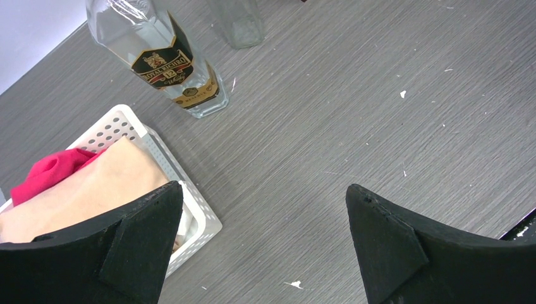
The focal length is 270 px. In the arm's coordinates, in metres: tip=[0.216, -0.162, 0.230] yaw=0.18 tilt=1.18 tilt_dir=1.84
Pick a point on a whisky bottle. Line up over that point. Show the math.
Whisky bottle: pixel (170, 63)
Going straight down, the gripper lands at: (303, 215)
Gap right in the image ≈ -0.118 m
Gap up in the image ≈ 0.148 m
Image right, in the arm's axes = (cos(yaw), sin(yaw)) = (cos(0.18), sin(0.18)) = (0.984, 0.179)
Image up, in the arm's axes = (-sin(yaw), cos(yaw)) = (-0.179, 0.984)
Move = gap right × image right + gap up × image up = -0.118 × (0.984, 0.179) + 0.148 × (-0.179, 0.984) = (-0.143, 0.125) m
Goal = tip + move = (0.216, -0.162) + (-0.143, 0.125) = (0.073, -0.037) m
Length of the move = √((-0.143)² + 0.125²) = 0.190 m
Lined up already (within 0.02 m)? 0.190 ≥ 0.02, so no
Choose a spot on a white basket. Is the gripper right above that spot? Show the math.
White basket: pixel (190, 197)
Going straight down, the gripper lands at: (303, 215)
Gap right in the image ≈ -0.116 m
Gap up in the image ≈ 0.015 m
Image right, in the arm's axes = (cos(yaw), sin(yaw)) = (cos(0.18), sin(0.18)) = (0.984, 0.179)
Image up, in the arm's axes = (-sin(yaw), cos(yaw)) = (-0.179, 0.984)
Move = gap right × image right + gap up × image up = -0.116 × (0.984, 0.179) + 0.015 × (-0.179, 0.984) = (-0.117, -0.006) m
Goal = tip + move = (0.216, -0.162) + (-0.117, -0.006) = (0.099, -0.168) m
Length of the move = √((-0.117)² + (-0.006)²) = 0.117 m
Lined up (within 0.02 m)? 0.117 ≥ 0.02, so no
